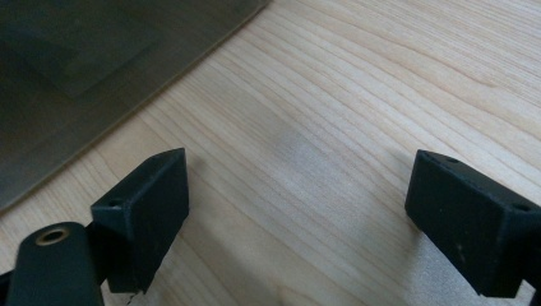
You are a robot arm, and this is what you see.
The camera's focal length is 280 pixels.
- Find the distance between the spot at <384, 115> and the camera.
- 0.119 m
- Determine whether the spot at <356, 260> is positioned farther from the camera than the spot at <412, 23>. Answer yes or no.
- No
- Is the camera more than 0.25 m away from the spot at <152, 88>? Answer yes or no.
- No
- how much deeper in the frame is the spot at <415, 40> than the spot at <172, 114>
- 0.021 m
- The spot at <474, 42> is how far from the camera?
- 0.140 m
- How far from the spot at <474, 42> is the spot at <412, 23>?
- 0.031 m
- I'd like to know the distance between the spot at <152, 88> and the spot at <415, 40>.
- 0.132 m
